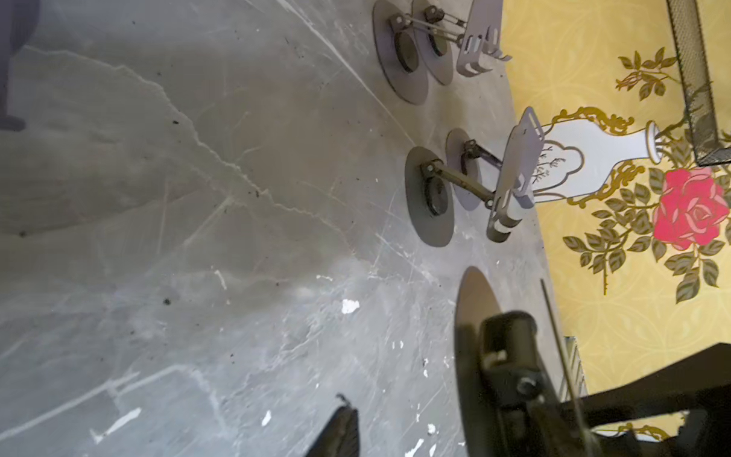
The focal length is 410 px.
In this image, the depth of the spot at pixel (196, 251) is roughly 18 cm.
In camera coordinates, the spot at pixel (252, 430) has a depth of 19 cm.
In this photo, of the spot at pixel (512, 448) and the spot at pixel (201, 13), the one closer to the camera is the spot at pixel (512, 448).
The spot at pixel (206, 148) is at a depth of 19 cm.
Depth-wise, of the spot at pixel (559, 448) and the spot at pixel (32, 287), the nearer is the spot at pixel (559, 448).
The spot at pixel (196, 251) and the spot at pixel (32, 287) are 5 cm apart.
